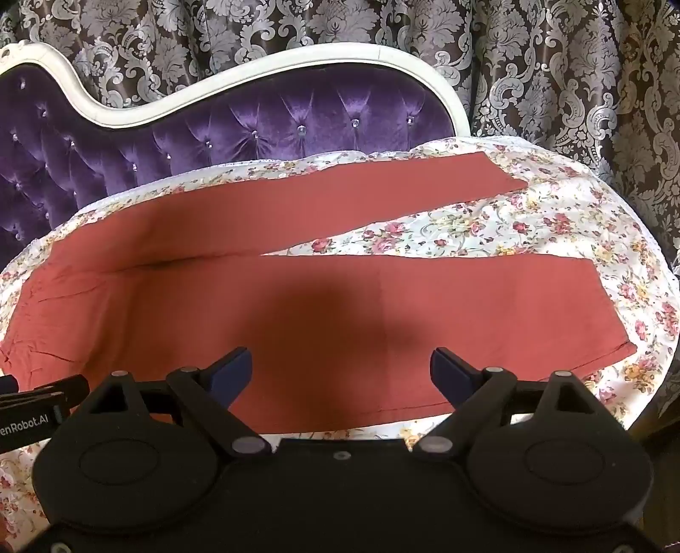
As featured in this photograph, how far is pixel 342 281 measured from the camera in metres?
0.31

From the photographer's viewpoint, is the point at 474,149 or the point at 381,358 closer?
the point at 381,358

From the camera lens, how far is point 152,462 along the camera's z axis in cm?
4.5

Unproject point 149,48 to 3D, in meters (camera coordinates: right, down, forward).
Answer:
(-0.434, -0.516, 0.465)

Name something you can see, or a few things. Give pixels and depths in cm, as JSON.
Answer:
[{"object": "patterned grey curtain", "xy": [574, 85], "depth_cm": 41.3}]

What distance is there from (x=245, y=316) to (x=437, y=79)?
526 millimetres

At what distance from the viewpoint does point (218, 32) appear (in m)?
0.41

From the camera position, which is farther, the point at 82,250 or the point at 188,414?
the point at 82,250

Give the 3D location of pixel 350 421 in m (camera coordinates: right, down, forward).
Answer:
(0.005, 0.104, 0.217)

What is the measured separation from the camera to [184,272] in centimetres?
33.3

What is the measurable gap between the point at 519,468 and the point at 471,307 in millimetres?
240

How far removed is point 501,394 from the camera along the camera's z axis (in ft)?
0.24

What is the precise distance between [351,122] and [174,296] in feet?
1.34

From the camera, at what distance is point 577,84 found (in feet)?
1.32

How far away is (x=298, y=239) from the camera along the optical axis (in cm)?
36.4

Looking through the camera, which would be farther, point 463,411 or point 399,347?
point 399,347

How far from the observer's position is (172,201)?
43.1 cm

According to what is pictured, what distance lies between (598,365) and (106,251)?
60.4 centimetres
